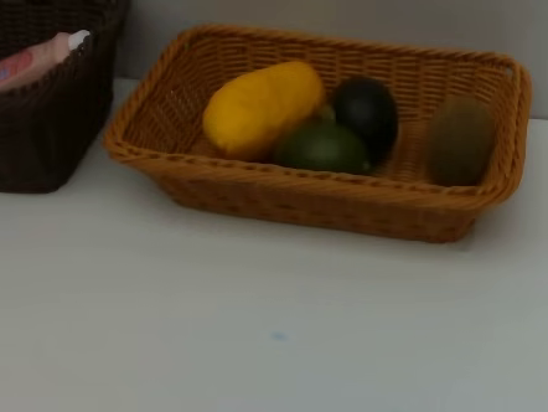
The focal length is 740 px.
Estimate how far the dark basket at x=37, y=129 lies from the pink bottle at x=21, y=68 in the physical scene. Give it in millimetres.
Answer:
about 104 millimetres
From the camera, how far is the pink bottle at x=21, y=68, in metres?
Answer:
about 0.609 metres
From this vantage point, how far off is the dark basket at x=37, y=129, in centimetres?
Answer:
about 54.0 centimetres
